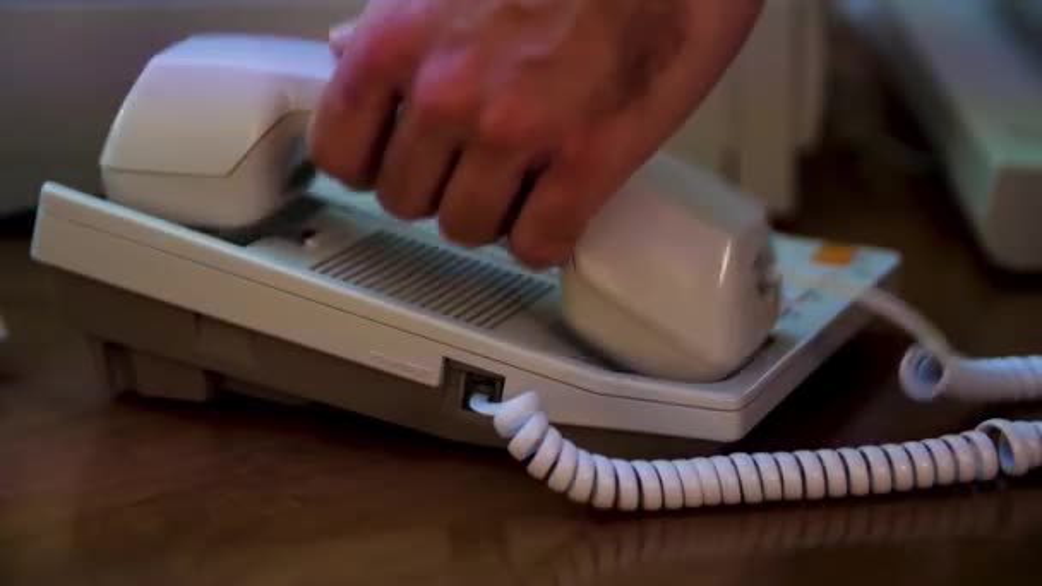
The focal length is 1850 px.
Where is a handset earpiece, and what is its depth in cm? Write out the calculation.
Pixel: (216, 129)
Edge pixels: (115, 201), (328, 47)
Size in pixels = sqrt((328 - 115)^2 + (201 - 47)^2) = 263 px
Actual size ≈ 7.5 cm
Distance from the camera = focal length * actual size / size in pixels = 1850 * 7.5 / 263 = 52.8 cm
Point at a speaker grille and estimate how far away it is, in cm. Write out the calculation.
Pixel: (434, 278)
Edge pixels: (316, 264), (549, 292)
Size in pixels = sqrt((549 - 316)^2 + (292 - 264)^2) = 235 px
Actual size ≈ 6.8 cm
Distance from the camera = focal length * actual size / size in pixels = 1850 * 6.8 / 235 = 53.5 cm
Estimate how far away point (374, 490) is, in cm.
51.4
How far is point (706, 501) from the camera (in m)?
0.49
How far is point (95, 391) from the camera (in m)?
0.58
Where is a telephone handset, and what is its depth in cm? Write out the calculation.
Pixel: (256, 148)
Edge pixels: (127, 101), (775, 307)
Size in pixels = sqrt((775 - 127)^2 + (307 - 101)^2) = 680 px
Actual size ≈ 19.2 cm
Distance from the camera = focal length * actual size / size in pixels = 1850 * 19.2 / 680 = 52.2 cm
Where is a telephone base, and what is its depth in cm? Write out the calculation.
Pixel: (396, 334)
Edge pixels: (53, 287), (814, 369)
Size in pixels = sqrt((814 - 53)^2 + (369 - 287)^2) = 765 px
Actual size ≈ 21.8 cm
Distance from the camera = focal length * actual size / size in pixels = 1850 * 21.8 / 765 = 52.7 cm
